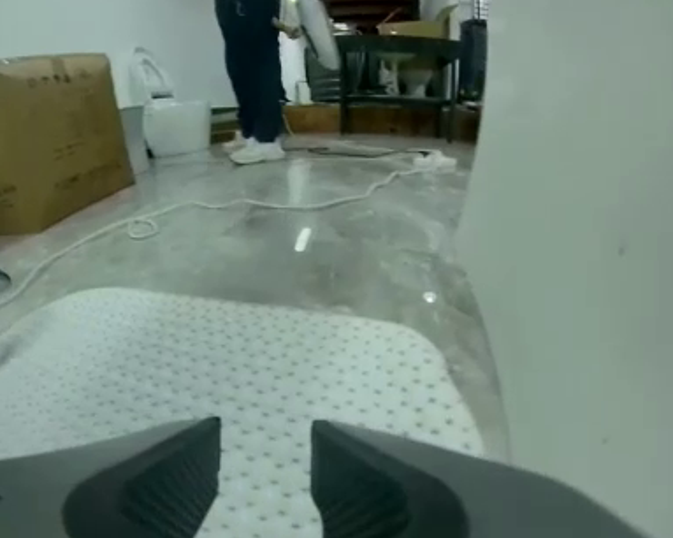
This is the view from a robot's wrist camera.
Which lies at the greater depth: the point at (375, 115) or the point at (27, 250)?
Answer: Farther: the point at (375, 115)
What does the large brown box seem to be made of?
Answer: It seems to be made of cardboard.
Please estimate how far the point at (146, 407) lies from the point at (296, 174). Round it.
Answer: roughly 93 cm
Compute the depth of the mat at (211, 359) in camera coordinates. Round it.
Answer: Estimated at 25 cm.
How much distance separates the camera from the point at (146, 407)? Round it.
Answer: 19 cm or so.
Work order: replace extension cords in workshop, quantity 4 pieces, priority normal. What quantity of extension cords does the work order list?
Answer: The work order lists 4 pieces.
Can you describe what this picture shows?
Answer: A gripper's two dark fingers are held above a white surface dotted with small grey marks, with a shiny grey floor, a brown box and a standing person in dark trousers and white shoes beyond.
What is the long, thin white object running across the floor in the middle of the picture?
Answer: A white cord
